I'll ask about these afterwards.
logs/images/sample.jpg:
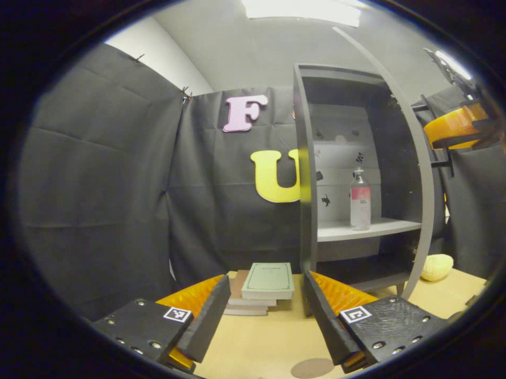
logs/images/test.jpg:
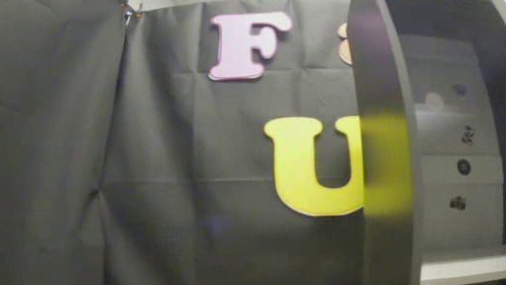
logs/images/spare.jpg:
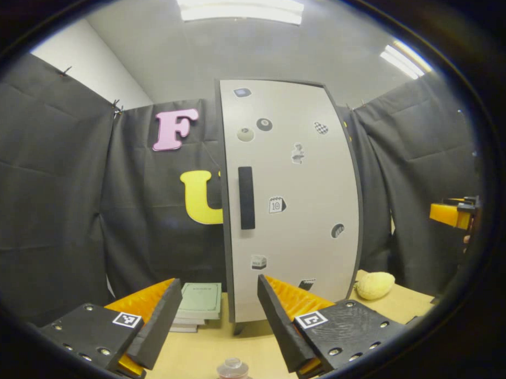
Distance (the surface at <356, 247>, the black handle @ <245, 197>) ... 0.396 meters
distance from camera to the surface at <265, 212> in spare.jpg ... 0.437 meters
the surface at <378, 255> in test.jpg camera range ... 0.535 meters
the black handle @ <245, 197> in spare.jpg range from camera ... 0.424 meters
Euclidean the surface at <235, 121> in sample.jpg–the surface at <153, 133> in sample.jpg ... 0.534 meters
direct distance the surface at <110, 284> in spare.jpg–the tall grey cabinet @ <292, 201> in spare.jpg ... 1.217 meters
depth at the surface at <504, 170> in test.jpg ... 0.625 meters
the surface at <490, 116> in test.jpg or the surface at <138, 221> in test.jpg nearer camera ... The surface at <490, 116> in test.jpg
